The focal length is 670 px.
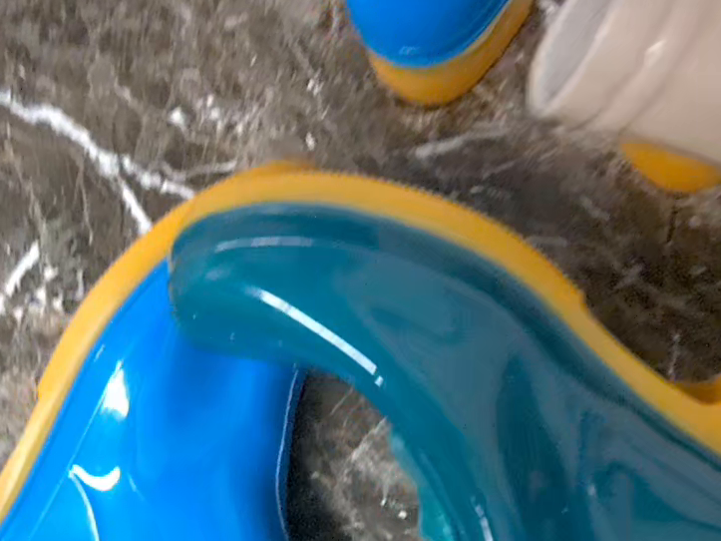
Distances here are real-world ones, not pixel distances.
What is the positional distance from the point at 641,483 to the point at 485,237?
0.273 ft

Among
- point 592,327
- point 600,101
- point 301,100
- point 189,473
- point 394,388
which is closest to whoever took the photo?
point 600,101

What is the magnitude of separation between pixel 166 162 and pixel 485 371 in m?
0.22

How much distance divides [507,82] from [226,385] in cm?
18.4

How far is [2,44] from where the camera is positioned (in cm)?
38.1

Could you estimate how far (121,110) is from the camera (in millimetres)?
353

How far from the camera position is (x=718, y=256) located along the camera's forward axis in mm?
276

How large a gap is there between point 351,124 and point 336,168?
22 mm

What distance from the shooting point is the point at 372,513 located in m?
0.27

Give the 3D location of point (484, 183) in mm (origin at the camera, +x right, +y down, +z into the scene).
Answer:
(56, -34, 306)

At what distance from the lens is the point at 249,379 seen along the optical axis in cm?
24.4

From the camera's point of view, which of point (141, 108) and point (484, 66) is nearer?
point (484, 66)

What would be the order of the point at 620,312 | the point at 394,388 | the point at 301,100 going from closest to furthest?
the point at 394,388 < the point at 620,312 < the point at 301,100

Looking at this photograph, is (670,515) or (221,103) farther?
(221,103)

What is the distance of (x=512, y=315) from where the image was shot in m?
0.18

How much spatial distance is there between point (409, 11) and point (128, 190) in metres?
0.15

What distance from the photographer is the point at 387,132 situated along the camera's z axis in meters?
0.32

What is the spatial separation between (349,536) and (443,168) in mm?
157

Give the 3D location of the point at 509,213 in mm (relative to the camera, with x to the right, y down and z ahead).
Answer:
(66, -22, 299)

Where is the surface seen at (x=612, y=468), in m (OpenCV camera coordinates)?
(0.074, 0.055, 0.189)

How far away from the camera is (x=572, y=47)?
0.15 m

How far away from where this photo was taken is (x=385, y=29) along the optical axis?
287mm

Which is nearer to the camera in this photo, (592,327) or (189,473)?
(592,327)
